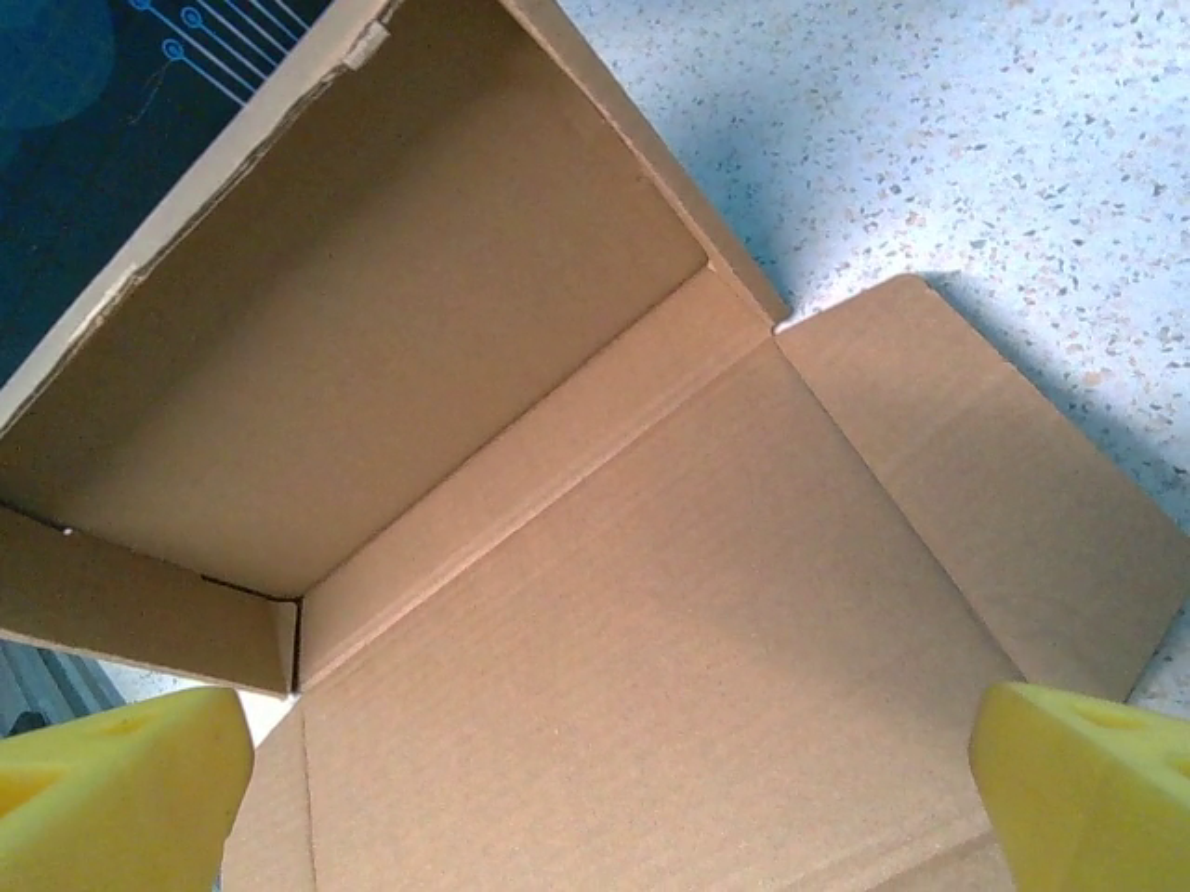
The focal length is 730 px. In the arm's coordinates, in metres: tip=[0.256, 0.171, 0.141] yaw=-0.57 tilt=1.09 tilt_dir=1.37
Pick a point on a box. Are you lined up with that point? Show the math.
Box: pixel (432, 432)
Going straight down, the gripper lands at: (891, 791)
Gap right in the image ~ -0.155 m
Gap up in the image ~ 0.146 m
Image right, in the arm's axes = (cos(yaw), sin(yaw)) = (cos(-0.57), sin(-0.57)) = (0.842, -0.540)
Image up, in the arm's axes = (-sin(yaw), cos(yaw)) = (0.540, 0.842)
Move = gap right * image right + gap up * image up = -0.155 * (0.842, -0.540) + 0.146 * (0.540, 0.842) = (-0.052, 0.207) m
Goal = tip + move = (0.256, 0.171) + (-0.052, 0.207) = (0.204, 0.378) m
Length of the move = sqrt((-0.052)**2 + 0.207**2) = 0.213 m
Lined up (within 0.02 m)? 0.213 >= 0.02, so no
